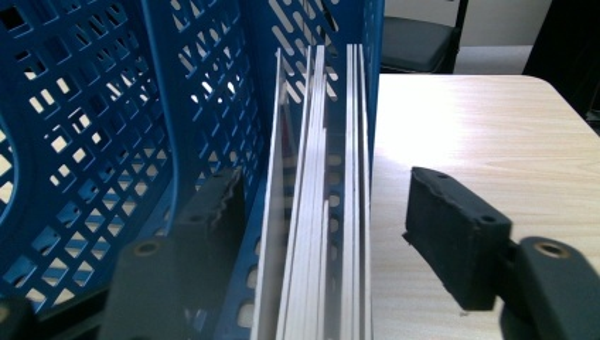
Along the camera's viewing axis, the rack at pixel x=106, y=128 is 20.0 centimeters out.
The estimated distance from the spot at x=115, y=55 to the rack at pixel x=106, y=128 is 4.9 centimeters.
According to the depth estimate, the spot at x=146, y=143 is 24.9 centimeters from the camera.
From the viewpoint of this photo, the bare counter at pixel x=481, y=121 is 32.1 centimeters away.
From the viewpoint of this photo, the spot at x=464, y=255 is 7.4 centimeters away.
